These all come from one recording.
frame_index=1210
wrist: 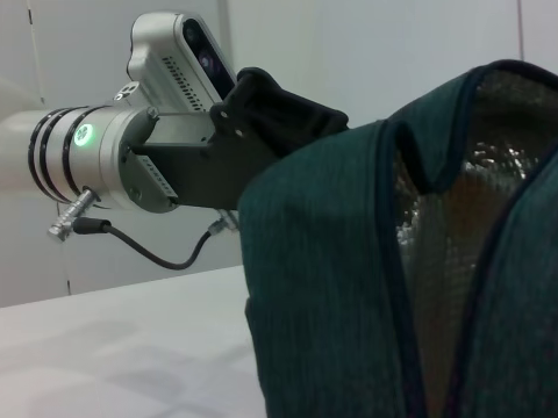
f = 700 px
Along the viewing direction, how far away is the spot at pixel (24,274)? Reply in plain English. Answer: From the lens, the spot at pixel (24,274) is about 135 cm away.
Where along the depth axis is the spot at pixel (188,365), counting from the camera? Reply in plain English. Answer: The camera sees the spot at pixel (188,365) at a depth of 55 cm.
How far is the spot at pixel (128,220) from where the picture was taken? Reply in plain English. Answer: The spot at pixel (128,220) sits 141 cm from the camera.
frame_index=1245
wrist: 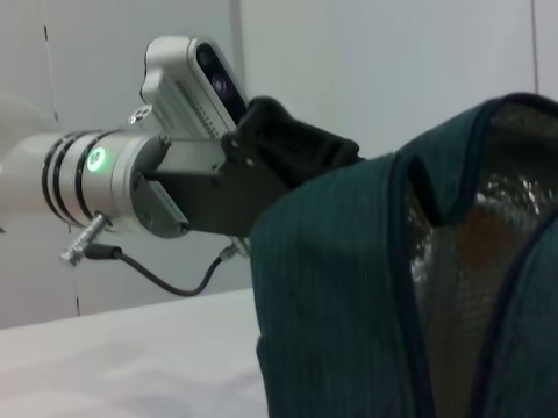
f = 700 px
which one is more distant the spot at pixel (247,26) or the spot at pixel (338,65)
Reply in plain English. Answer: Of the spot at pixel (247,26) and the spot at pixel (338,65), the more remote from the camera is the spot at pixel (247,26).
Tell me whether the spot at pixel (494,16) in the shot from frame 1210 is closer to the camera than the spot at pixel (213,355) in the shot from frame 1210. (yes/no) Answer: No.
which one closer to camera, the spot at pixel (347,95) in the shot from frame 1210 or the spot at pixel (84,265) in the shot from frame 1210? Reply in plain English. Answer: Of the spot at pixel (347,95) in the shot from frame 1210 and the spot at pixel (84,265) in the shot from frame 1210, the shallower in depth is the spot at pixel (347,95) in the shot from frame 1210.
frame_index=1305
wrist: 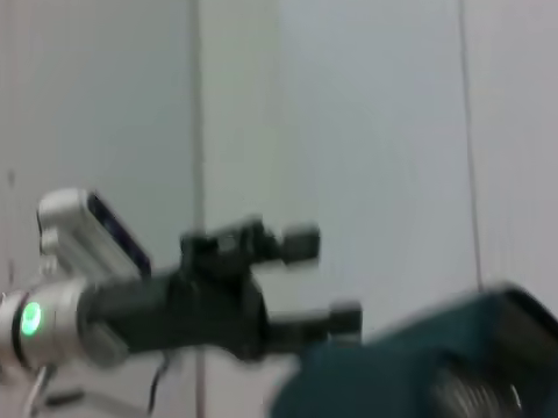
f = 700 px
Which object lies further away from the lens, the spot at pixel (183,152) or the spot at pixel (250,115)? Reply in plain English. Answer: Looking at the spot at pixel (183,152) and the spot at pixel (250,115), the one further back is the spot at pixel (183,152).
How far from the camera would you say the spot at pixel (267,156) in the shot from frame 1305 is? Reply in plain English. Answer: The camera's distance to the spot at pixel (267,156) in the shot from frame 1305 comes out to 110 cm.
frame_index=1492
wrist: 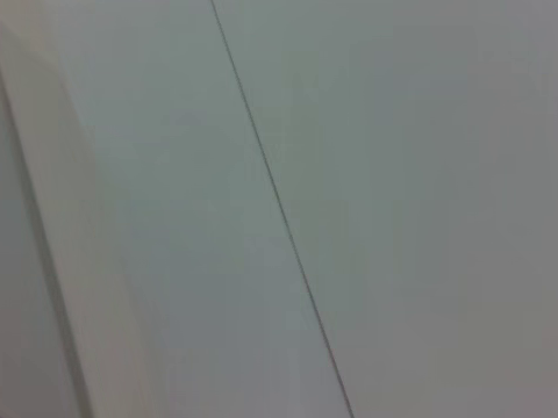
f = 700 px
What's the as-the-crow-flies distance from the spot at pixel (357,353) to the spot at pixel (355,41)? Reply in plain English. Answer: The direct distance between the spot at pixel (357,353) and the spot at pixel (355,41) works out to 25 cm.
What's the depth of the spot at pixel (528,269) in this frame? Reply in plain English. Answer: The range from the camera to the spot at pixel (528,269) is 43 cm.
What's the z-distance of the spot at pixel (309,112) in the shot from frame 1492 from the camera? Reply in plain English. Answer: Seen from the camera, the spot at pixel (309,112) in the shot from frame 1492 lies at a depth of 55 cm.
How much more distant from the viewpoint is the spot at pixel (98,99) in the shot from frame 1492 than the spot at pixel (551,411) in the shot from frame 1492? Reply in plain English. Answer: The depth of the spot at pixel (98,99) in the shot from frame 1492 exceeds that of the spot at pixel (551,411) in the shot from frame 1492 by 43 cm.
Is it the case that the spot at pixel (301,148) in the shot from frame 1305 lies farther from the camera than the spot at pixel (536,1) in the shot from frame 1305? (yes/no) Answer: Yes.
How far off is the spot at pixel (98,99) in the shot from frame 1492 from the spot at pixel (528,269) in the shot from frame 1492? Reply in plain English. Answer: The spot at pixel (528,269) in the shot from frame 1492 and the spot at pixel (98,99) in the shot from frame 1492 are 61 cm apart.
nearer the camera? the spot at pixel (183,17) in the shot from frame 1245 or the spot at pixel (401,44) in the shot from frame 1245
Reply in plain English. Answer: Of the spot at pixel (401,44) in the shot from frame 1245 and the spot at pixel (183,17) in the shot from frame 1245, the one nearer the lens is the spot at pixel (401,44) in the shot from frame 1245.
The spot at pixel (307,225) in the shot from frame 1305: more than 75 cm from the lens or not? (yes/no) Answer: Yes.
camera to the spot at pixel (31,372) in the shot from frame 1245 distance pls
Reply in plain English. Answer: In camera coordinates, the spot at pixel (31,372) in the shot from frame 1245 has a depth of 58 cm.
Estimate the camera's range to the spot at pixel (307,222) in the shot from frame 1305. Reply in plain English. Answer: The spot at pixel (307,222) in the shot from frame 1305 lies at roughly 99 cm from the camera.
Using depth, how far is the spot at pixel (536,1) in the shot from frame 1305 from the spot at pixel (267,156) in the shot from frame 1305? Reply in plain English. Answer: Straight-line distance, the spot at pixel (536,1) in the shot from frame 1305 to the spot at pixel (267,156) in the shot from frame 1305: 54 cm.
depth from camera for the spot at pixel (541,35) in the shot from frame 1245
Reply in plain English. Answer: The scene depth at the spot at pixel (541,35) in the shot from frame 1245 is 64 cm.
